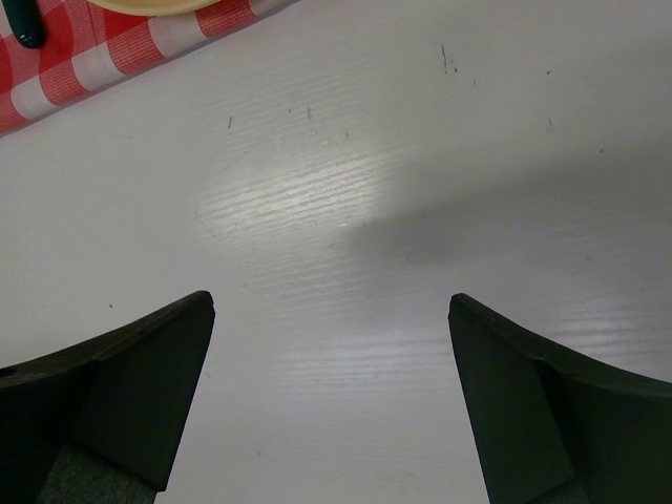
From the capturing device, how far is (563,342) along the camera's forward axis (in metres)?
0.200

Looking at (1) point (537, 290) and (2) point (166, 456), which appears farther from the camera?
(1) point (537, 290)

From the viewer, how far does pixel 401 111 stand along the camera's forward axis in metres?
0.197

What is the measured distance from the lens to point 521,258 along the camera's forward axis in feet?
0.647

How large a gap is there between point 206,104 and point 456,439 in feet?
0.763

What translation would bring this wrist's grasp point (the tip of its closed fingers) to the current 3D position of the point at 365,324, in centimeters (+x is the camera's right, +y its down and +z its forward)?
(1.7, 2.3, 8.0)

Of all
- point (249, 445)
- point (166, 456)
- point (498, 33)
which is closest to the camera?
point (166, 456)

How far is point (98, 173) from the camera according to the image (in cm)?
25.9

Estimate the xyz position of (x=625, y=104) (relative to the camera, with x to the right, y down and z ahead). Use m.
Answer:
(0.117, -0.061, 0.171)

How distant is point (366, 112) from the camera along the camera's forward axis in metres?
0.202

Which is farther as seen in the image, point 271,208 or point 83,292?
point 83,292

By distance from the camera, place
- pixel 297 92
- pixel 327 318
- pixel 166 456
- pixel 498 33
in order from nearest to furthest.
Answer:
pixel 166 456, pixel 498 33, pixel 297 92, pixel 327 318

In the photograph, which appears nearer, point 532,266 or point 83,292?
point 532,266

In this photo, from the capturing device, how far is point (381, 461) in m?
0.247

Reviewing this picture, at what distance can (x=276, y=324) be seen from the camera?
9.69 inches

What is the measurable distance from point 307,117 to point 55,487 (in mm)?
180

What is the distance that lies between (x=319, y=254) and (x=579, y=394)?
0.173m

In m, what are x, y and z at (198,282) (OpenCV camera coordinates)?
(-0.091, 0.021, 0.256)

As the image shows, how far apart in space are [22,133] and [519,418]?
330 millimetres

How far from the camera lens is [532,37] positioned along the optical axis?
0.175 meters

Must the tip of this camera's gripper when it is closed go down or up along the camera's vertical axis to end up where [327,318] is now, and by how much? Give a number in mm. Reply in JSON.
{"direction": "down", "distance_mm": 21}

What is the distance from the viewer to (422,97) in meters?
0.193

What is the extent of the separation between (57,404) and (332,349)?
0.174m

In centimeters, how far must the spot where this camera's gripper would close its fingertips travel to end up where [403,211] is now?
7.9

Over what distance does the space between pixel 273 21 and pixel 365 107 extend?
0.065 meters

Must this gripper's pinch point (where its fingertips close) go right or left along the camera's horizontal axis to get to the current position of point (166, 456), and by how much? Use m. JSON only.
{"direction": "left", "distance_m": 0.044}

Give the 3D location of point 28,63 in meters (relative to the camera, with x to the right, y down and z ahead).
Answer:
(-0.190, -0.111, 0.245)
